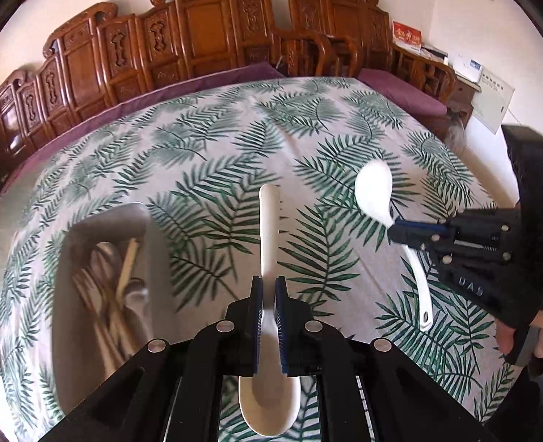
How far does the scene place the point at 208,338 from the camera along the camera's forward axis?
0.072 metres

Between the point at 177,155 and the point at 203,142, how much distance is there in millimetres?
46

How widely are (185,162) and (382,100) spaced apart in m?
0.505

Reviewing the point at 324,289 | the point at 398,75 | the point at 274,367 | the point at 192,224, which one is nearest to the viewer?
the point at 274,367

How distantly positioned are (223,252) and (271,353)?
0.126 meters

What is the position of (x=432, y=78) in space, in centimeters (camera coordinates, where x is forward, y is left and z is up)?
(81.5, -91.3, 81.3)

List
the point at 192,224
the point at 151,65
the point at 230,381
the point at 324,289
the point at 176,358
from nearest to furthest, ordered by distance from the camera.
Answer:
1. the point at 176,358
2. the point at 230,381
3. the point at 324,289
4. the point at 192,224
5. the point at 151,65

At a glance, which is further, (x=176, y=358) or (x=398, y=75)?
(x=398, y=75)

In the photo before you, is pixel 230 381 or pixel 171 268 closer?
pixel 230 381

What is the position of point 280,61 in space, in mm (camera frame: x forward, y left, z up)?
(878, -47, 770)

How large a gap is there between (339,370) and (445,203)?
32.2 centimetres

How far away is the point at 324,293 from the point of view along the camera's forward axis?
0.192 m

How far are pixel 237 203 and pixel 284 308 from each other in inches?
7.17

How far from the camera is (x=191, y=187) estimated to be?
274mm

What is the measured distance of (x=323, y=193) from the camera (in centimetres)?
26.5

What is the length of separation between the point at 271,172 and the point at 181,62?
3.416 ft

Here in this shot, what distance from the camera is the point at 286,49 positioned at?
0.790 metres

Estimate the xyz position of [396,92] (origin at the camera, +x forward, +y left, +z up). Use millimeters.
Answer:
(760, -557, 577)

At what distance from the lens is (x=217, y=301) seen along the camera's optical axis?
18.9cm

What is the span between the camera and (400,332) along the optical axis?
0.164 meters

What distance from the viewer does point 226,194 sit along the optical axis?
261mm

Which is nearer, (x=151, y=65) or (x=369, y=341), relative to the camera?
(x=369, y=341)

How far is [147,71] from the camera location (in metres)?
0.819
